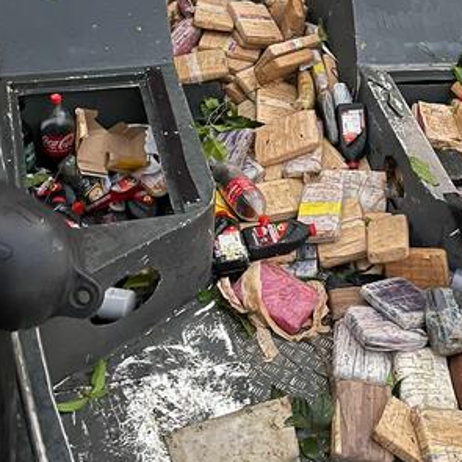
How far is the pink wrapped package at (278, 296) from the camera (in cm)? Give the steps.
Endpoints: (239, 283), (325, 322)
Physical span ≈ 31.7 cm
Span in the image = √((325 - 239)² + (322 - 283)²) = 94 px
Focal length ≈ 930 px
Depth = focal length × physical span / span in the image = 930 × 31.7 / 94 = 313.6 cm
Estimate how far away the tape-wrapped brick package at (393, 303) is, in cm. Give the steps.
Endpoints: (362, 286), (423, 327)
Physical span ≈ 24.6 cm
Span in the image = √((423 - 362)² + (327 - 286)²) = 73 px
Depth = focal length × physical span / span in the image = 930 × 24.6 / 73 = 313.4 cm
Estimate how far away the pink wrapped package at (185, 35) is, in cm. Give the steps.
Endpoints: (184, 19), (184, 55)
Physical span ≈ 16.0 cm
Span in the image = 55 - 19 = 36 px
Depth = focal length × physical span / span in the image = 930 × 16.0 / 36 = 413.3 cm
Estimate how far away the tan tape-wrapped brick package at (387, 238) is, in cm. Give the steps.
Endpoints: (386, 212), (386, 265)
Physical span ≈ 18.4 cm
Span in the image = 265 - 212 = 53 px
Depth = focal length × physical span / span in the image = 930 × 18.4 / 53 = 322.9 cm
